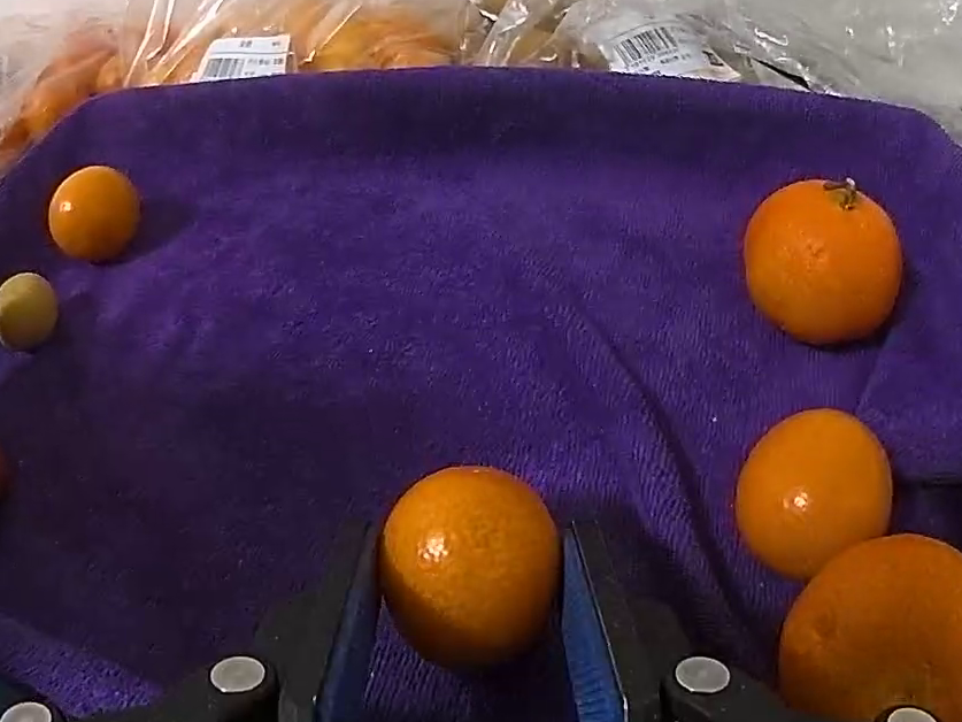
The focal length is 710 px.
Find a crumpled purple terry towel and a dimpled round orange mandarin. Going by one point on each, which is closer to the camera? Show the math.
Crumpled purple terry towel: pixel (432, 291), depth ≈ 19.8 cm
Dimpled round orange mandarin: pixel (469, 566), depth ≈ 10.3 cm
Comparison: 10.3 < 19.8
Closer to the camera: dimpled round orange mandarin
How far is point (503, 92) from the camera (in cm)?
22.1
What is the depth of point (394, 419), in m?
0.168
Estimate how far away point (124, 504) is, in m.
0.158
